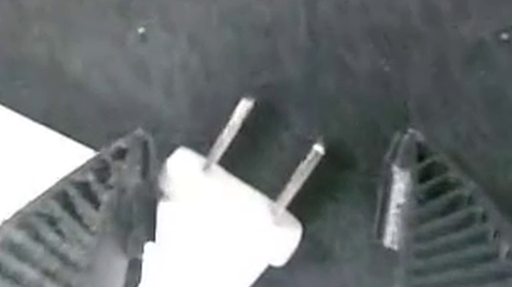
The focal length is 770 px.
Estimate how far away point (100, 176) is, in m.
0.12
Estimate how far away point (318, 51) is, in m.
0.12
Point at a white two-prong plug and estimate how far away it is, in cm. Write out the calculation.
Position in the image: (223, 232)
Edges: (156, 230), (274, 266)
Size in pixels = √((274 - 156)² + (266 - 230)²) = 123 px
Real size ≈ 2.1 cm
Depth = focal length · real size / size in pixels = 770 · 2.1 / 123 = 13.1 cm
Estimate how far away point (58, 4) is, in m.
0.13
